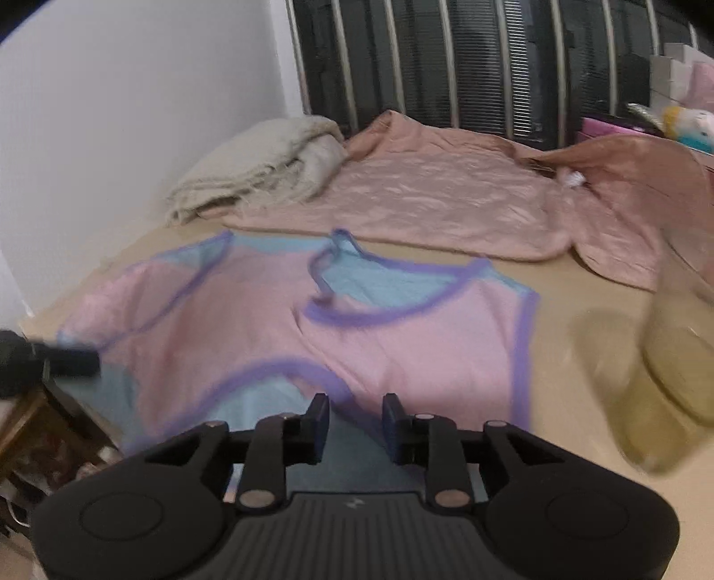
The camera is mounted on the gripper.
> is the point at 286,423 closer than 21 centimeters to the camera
Yes
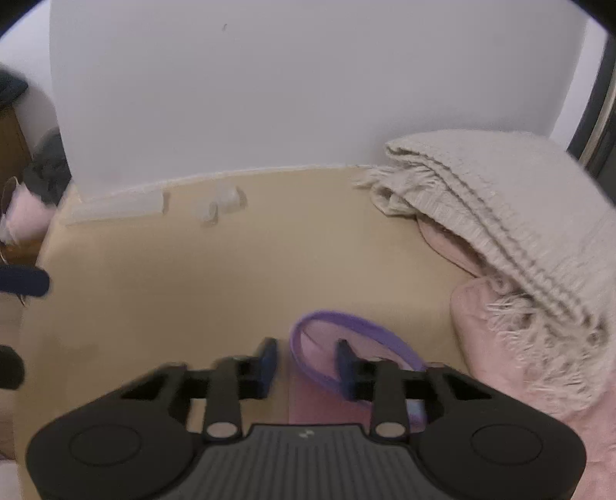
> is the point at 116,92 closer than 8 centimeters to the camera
No
